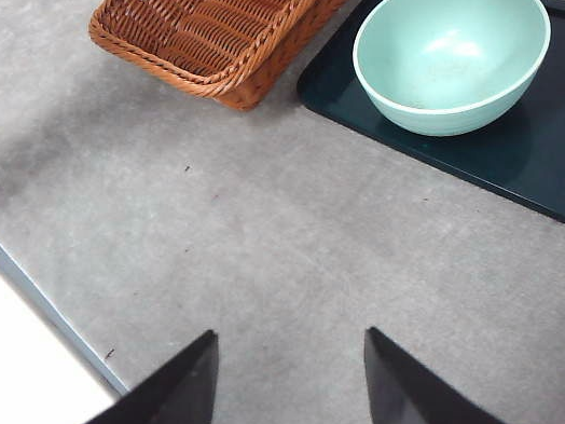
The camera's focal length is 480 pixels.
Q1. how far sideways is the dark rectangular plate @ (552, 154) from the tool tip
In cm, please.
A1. 17.0 to the right

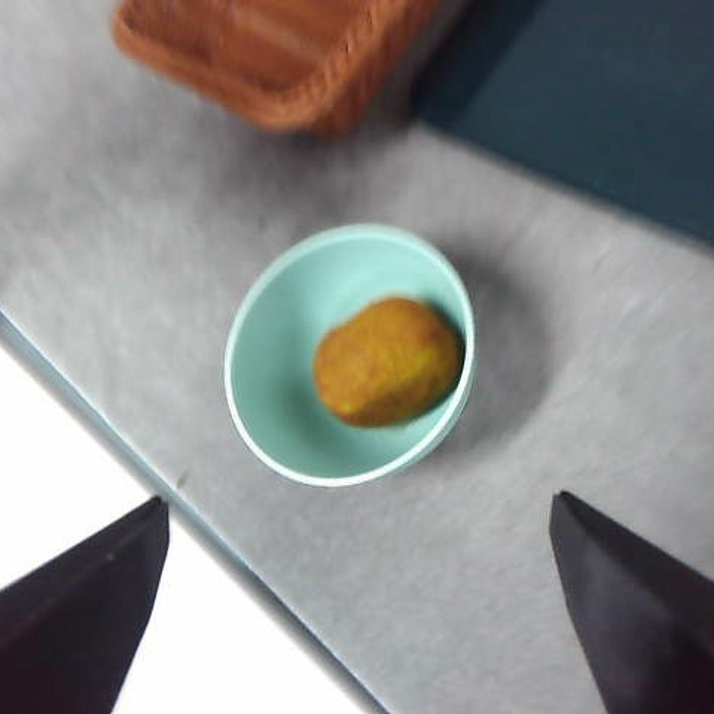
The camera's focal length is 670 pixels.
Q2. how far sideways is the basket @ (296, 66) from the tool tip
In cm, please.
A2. 4.0 to the left

